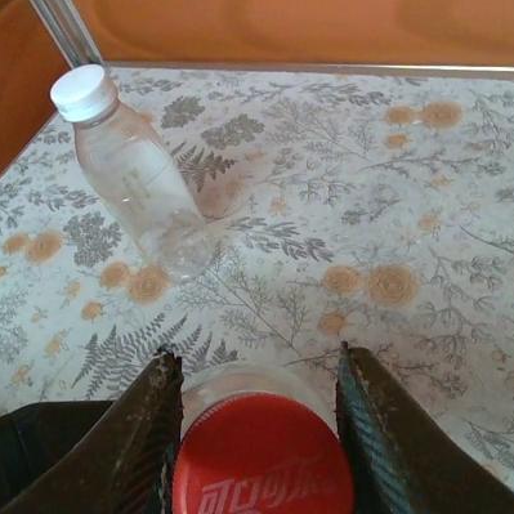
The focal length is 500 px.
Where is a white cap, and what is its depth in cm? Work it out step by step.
Pixel: (80, 92)
Endpoints: (56, 109), (110, 78)
Apparent span = √((110 - 56)² + (109 - 78)²) = 62 px
True span ≈ 3.9 cm
Distance from the camera = focal length × true span / apparent span = 500 × 3.9 / 62 = 31.5 cm
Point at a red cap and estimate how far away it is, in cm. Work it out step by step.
Pixel: (260, 479)
Endpoints: (179, 453), (343, 453)
Apparent span = 343 - 179 = 164 px
True span ≈ 2.7 cm
Distance from the camera = focal length × true span / apparent span = 500 × 2.7 / 164 = 8.2 cm
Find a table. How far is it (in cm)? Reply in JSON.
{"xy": [477, 219], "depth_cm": 41.1}
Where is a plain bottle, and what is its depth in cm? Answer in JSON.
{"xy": [139, 186], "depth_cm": 36.8}
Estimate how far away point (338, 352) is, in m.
0.370
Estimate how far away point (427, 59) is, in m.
0.582
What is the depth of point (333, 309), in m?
0.394
